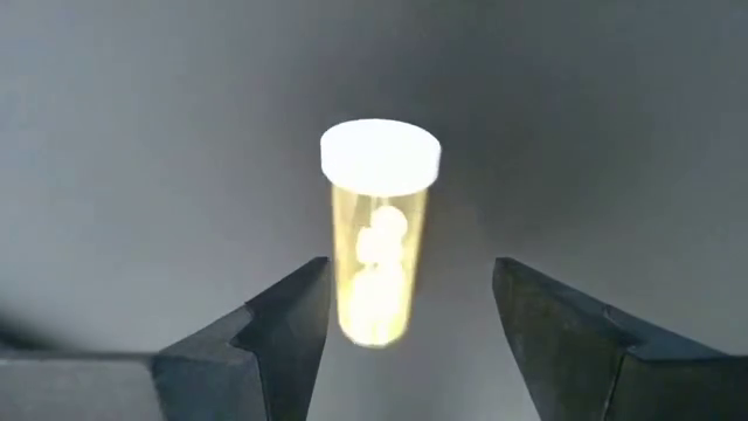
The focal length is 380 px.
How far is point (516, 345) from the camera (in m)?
0.092
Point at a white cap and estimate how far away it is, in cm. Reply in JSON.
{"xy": [380, 152], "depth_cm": 9.2}
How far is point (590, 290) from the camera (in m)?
0.119
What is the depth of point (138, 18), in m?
0.096
